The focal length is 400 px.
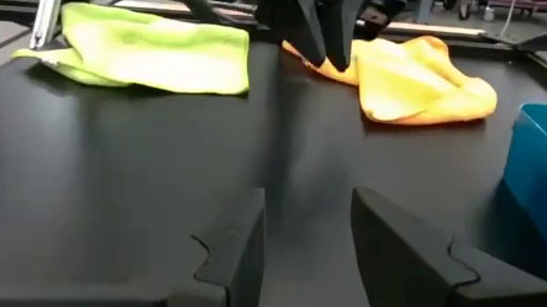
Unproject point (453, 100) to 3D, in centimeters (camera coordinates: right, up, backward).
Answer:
(20.1, 5.9, -44.2)

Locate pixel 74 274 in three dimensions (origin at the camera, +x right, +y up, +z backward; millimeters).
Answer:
(-120, -73, -240)

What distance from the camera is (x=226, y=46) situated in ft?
1.782

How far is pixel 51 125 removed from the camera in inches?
14.69

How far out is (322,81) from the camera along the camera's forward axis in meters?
0.508

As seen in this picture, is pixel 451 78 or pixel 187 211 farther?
pixel 451 78

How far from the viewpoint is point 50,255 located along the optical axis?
24.9cm

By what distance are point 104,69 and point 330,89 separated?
0.269 meters

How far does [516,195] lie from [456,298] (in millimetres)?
328

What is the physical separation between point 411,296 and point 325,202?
9.52 inches

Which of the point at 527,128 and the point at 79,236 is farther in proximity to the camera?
the point at 527,128

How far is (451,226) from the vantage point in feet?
0.989

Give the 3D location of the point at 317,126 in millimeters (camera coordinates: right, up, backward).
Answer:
(46, 28, -413)

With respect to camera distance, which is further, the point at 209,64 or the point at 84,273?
the point at 209,64

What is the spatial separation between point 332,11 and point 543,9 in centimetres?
462.1

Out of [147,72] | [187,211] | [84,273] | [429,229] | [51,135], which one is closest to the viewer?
[429,229]

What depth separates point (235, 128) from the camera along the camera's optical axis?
395mm

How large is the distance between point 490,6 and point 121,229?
14.277ft

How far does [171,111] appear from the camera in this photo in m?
0.416

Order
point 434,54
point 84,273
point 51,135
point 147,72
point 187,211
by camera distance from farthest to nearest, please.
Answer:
point 434,54 → point 147,72 → point 51,135 → point 187,211 → point 84,273

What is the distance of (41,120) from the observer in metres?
0.380

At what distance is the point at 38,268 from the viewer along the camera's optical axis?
241 mm

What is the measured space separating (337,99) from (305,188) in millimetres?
177
